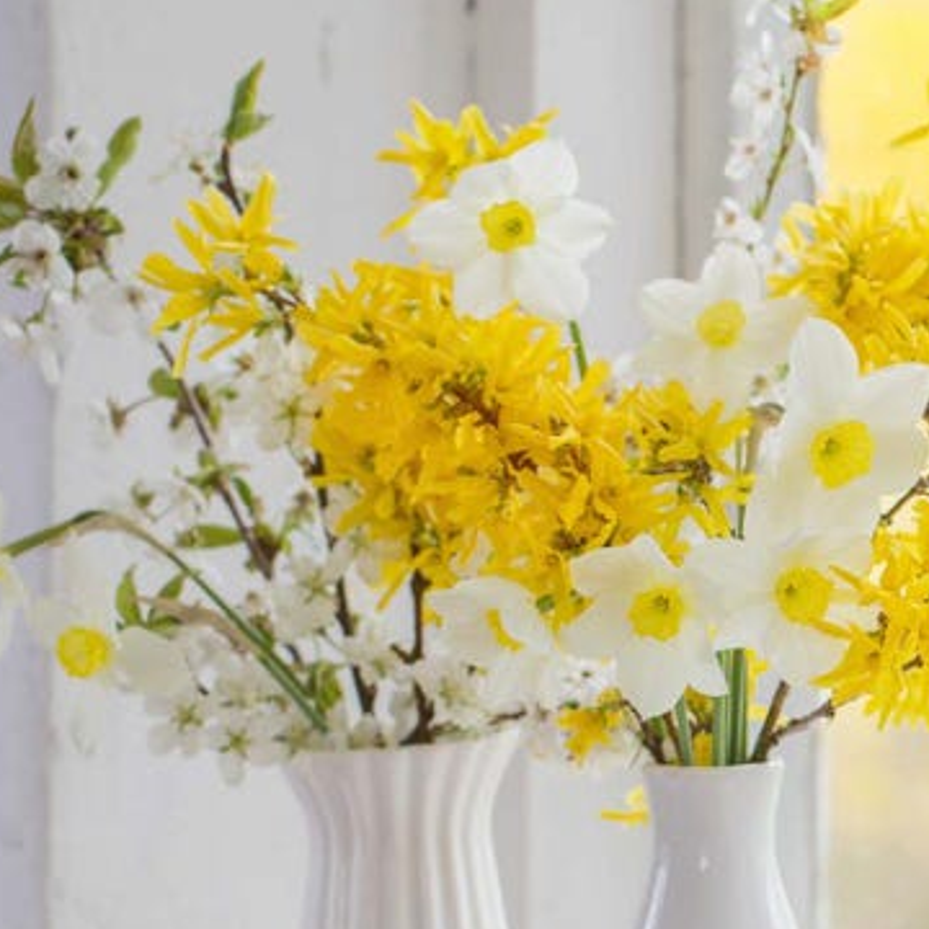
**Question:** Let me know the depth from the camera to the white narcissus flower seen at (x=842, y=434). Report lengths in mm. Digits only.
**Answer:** 1541

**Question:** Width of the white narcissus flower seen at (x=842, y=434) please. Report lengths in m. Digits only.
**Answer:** 0.058

